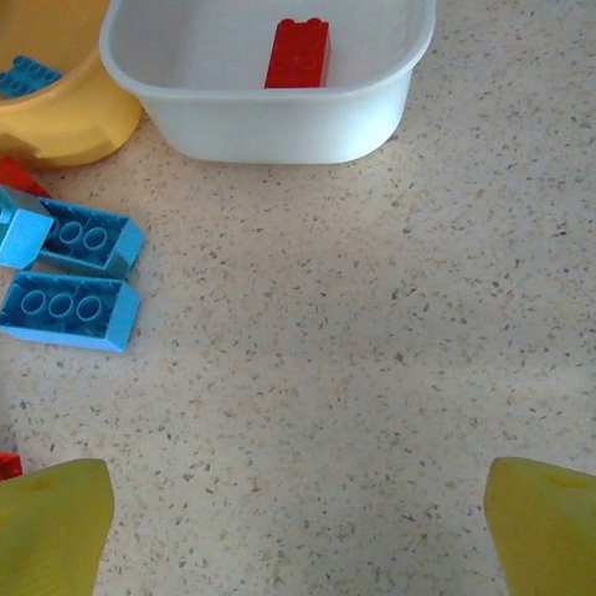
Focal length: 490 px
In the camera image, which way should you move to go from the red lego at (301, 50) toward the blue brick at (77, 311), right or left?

Left.

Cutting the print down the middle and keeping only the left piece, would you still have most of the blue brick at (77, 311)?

Yes.

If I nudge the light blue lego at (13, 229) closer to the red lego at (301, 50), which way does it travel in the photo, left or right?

Right.

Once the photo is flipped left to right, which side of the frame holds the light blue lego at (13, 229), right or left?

Right.

